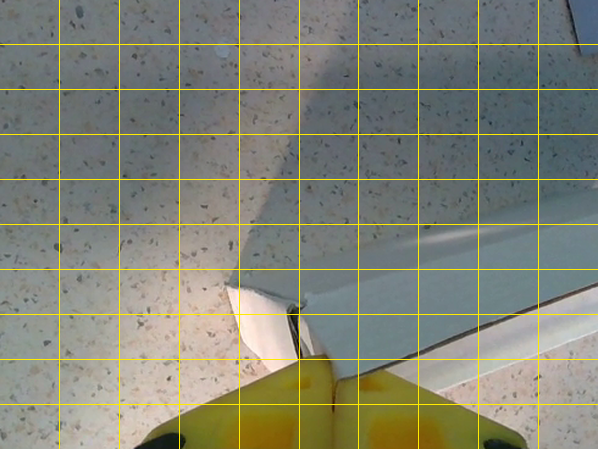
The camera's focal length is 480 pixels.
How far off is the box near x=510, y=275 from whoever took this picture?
approximately 10.9 centimetres
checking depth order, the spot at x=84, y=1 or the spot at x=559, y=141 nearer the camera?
the spot at x=84, y=1
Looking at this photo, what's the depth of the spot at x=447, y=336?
approximately 9.6 centimetres
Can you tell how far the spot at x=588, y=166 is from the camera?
approximately 28.2 centimetres
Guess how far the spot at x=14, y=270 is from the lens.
approximately 20.5 centimetres
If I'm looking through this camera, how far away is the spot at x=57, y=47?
approximately 21.2 centimetres
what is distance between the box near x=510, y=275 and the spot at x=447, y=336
approximately 2.6 centimetres
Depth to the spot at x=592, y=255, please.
approximately 11.5 centimetres
